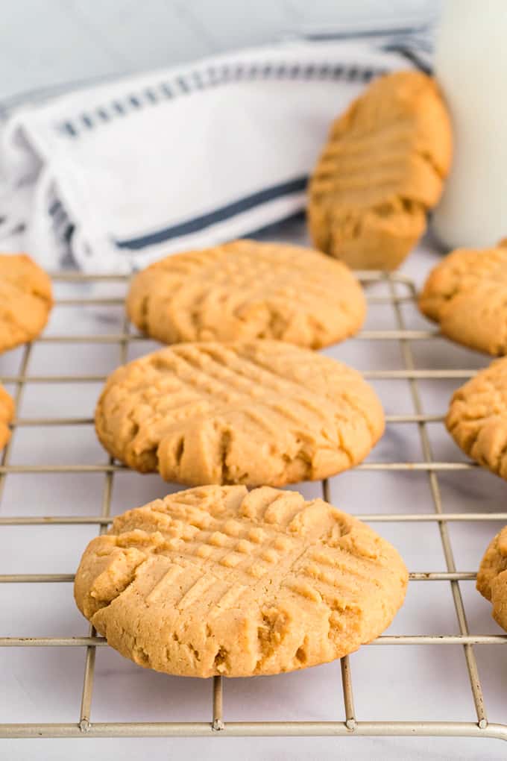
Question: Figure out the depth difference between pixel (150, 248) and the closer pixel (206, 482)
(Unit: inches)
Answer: 4.7 in

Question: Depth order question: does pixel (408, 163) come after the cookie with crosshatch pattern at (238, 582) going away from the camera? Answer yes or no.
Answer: yes

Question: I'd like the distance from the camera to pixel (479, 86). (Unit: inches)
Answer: 17.4 in

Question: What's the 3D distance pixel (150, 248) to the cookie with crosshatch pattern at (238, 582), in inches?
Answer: 7.0 in

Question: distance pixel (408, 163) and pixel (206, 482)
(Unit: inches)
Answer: 5.3 in

